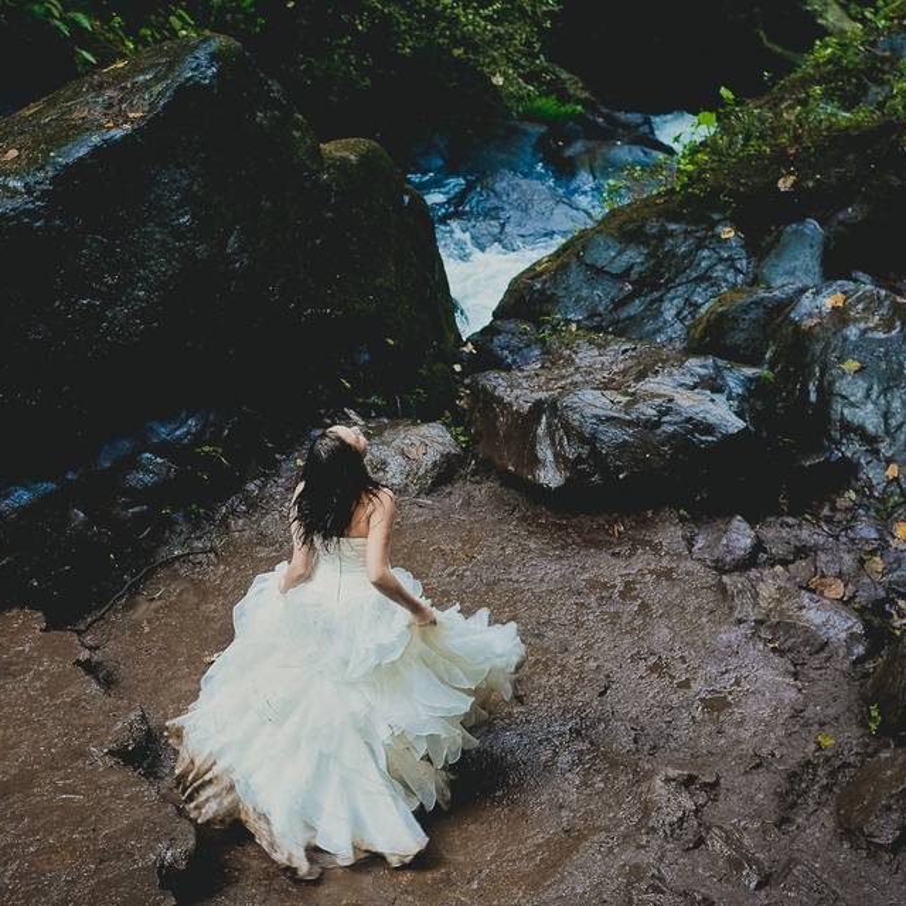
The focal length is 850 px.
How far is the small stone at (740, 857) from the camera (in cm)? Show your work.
Edge pixels: (712, 825), (765, 886)
Physical size ≈ 35.4 cm
Apparent size = √((765 − 712)² + (886 − 825)²) = 81 px
Depth = focal length × physical size ÷ apparent size = 850 × 35.4 ÷ 81 = 371.5 cm
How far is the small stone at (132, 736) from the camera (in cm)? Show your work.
Edge pixels: (143, 709), (112, 759)
Physical size ≈ 29.6 cm
Apparent size = √((143 − 112)² + (759 − 709)²) = 59 px
Depth = focal length × physical size ÷ apparent size = 850 × 29.6 ÷ 59 = 426.4 cm
